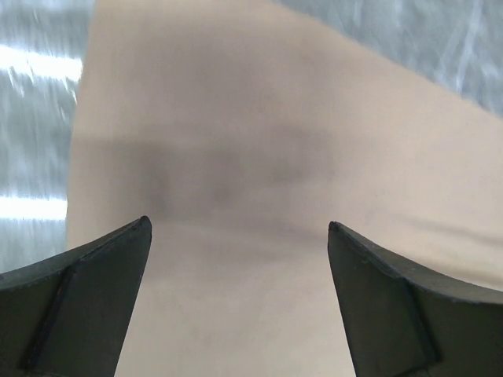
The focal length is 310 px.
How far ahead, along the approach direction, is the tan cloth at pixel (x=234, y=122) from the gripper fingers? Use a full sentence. The forward offset of the tan cloth from the gripper's fingertips along the gripper's pointing direction is 0.065 meters.
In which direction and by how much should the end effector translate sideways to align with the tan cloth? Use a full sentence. The lateral offset of the tan cloth from the gripper fingertips is 0.004 meters left.
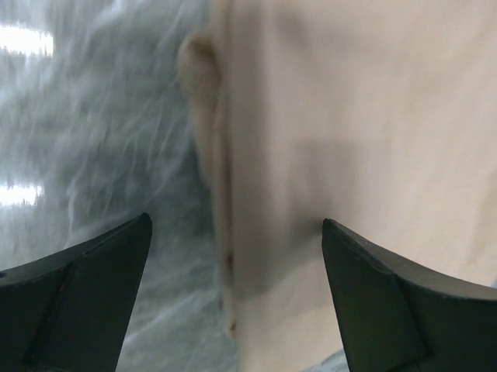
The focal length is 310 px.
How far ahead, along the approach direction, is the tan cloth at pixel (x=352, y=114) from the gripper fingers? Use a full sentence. The forward offset of the tan cloth from the gripper's fingertips along the gripper's pointing direction is 0.042 meters.
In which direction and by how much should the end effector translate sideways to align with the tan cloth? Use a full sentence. The lateral offset of the tan cloth from the gripper fingertips is 0.057 meters right.
